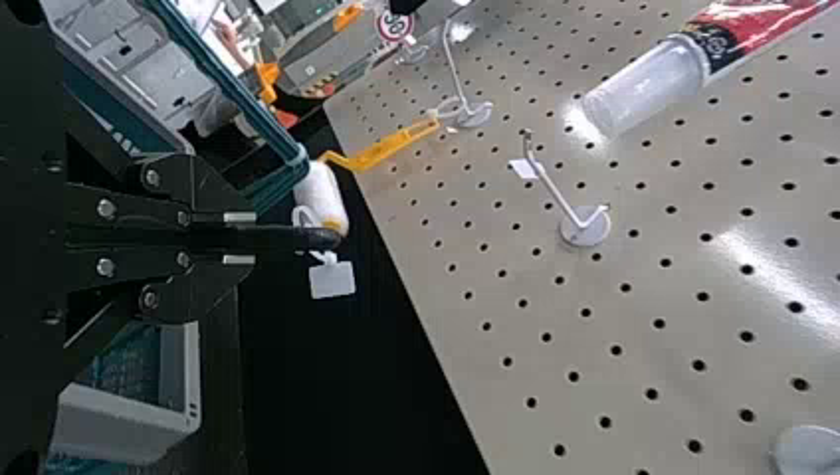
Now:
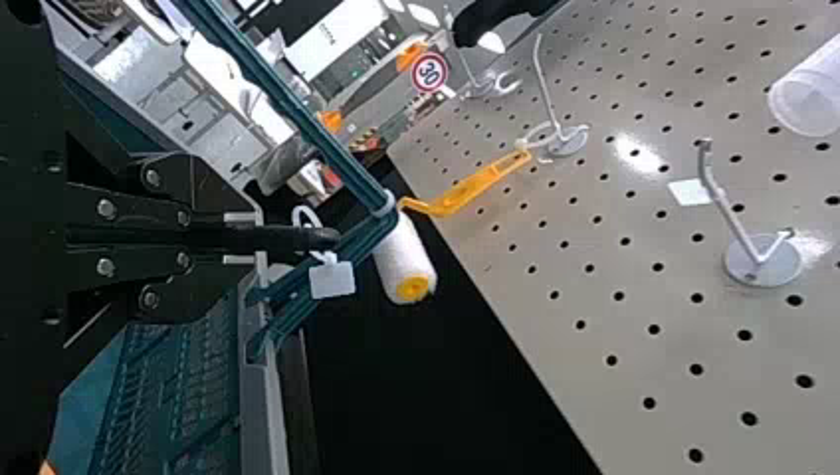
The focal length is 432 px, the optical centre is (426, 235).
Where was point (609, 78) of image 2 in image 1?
[518, 62]
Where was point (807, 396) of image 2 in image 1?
[585, 323]
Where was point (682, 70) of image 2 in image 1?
[573, 64]
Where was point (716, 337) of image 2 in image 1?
[541, 281]
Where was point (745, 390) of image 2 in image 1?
[550, 319]
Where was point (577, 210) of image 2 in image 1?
[468, 176]
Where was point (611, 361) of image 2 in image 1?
[467, 296]
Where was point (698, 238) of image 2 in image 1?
[549, 206]
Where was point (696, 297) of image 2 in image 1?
[536, 251]
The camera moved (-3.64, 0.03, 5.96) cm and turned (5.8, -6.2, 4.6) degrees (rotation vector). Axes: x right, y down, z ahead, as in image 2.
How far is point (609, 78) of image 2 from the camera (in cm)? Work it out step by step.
In image 1: (518, 62)
Lens distortion: small
Corrected for the turn = (518, 62) rotated by (-5.8, 6.2, -4.6) degrees = (551, 98)
Disparity in x = 551 - 609 = -58 px
Pixels from centre = 551 - 426 = 125 px
Depth = (focal length * move right - pixels from centre * move ahead) / disparity = (432 * (-3.64) - 125 * 5.96) / (-58) = (-1572.48 - 745) / (-58) = -2317.48 / (-58) = 40.0 cm
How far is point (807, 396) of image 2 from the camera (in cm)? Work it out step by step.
In image 1: (585, 323)
Lens distortion: small
Corrected for the turn = (585, 323) rotated by (-5.8, 6.2, -4.6) degrees = (654, 359)
Disparity in x = 654 - 807 = -153 px
Pixels from centre = 654 - 426 = 228 px
Depth = (focal length * move right - pixels from centre * move ahead) / disparity = (432 * (-3.64) - 228 * 5.96) / (-153) = (-1572.48 - 1358.88) / (-153) = -2931.36 / (-153) = 19.2 cm
